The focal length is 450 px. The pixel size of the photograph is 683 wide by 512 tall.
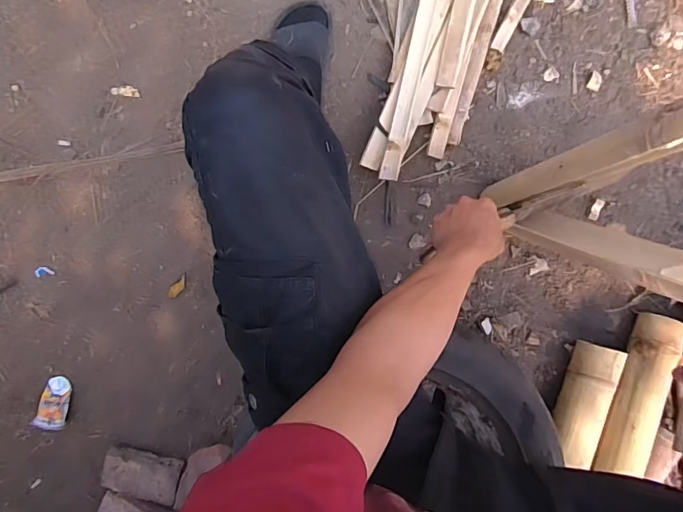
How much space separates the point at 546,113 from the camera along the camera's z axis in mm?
884

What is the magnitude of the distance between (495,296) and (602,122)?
14.61 inches

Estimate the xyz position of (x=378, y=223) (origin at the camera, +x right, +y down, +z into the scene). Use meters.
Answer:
(0.070, -0.065, 0.900)

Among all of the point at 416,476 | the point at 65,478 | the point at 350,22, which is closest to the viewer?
the point at 416,476

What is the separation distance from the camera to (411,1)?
2.690 feet

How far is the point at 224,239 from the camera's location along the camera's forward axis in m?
0.377

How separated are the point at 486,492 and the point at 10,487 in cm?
104.8

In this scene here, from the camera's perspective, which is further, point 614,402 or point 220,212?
point 614,402

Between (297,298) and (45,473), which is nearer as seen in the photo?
(297,298)

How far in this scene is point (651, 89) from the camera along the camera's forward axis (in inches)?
34.55

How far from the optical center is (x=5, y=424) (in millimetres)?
943

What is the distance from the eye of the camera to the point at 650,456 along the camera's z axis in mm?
859

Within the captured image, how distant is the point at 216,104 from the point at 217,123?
1.7 cm

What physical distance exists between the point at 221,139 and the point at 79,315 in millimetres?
758

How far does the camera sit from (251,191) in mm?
345

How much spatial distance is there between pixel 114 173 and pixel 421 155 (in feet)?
1.981

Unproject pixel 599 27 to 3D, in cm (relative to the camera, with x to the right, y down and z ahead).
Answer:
(45.9, -41.0, 86.3)

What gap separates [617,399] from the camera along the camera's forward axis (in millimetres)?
873

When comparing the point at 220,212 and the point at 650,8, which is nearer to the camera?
the point at 220,212

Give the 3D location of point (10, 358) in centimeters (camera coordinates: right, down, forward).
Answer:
(-72.2, 22.4, 91.9)

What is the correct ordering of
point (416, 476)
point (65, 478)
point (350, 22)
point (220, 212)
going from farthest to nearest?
point (65, 478), point (350, 22), point (416, 476), point (220, 212)

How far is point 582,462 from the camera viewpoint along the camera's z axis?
2.800 feet

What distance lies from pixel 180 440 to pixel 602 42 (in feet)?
3.665
